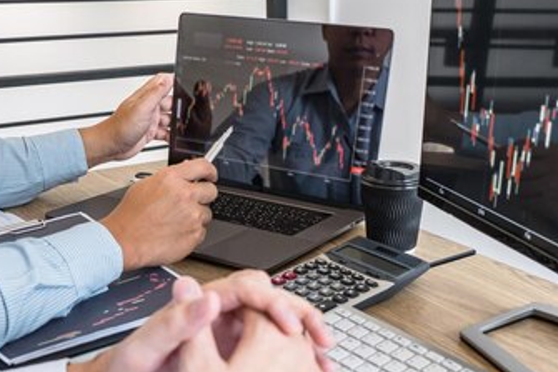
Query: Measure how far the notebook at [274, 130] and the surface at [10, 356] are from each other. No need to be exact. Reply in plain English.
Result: The notebook at [274, 130] and the surface at [10, 356] sit about 469 mm from each other.
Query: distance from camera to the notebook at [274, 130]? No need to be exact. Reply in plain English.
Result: From the lens, the notebook at [274, 130] is about 1235 mm away.
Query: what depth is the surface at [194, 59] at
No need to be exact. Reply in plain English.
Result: The distance from the camera to the surface at [194, 59] is 1296 mm.
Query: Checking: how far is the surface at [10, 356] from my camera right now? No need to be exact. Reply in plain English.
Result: The estimated depth of the surface at [10, 356] from the camera is 895 mm.
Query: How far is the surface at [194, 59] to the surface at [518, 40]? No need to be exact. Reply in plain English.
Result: The straight-line distance between the surface at [194, 59] and the surface at [518, 40] is 542 mm.
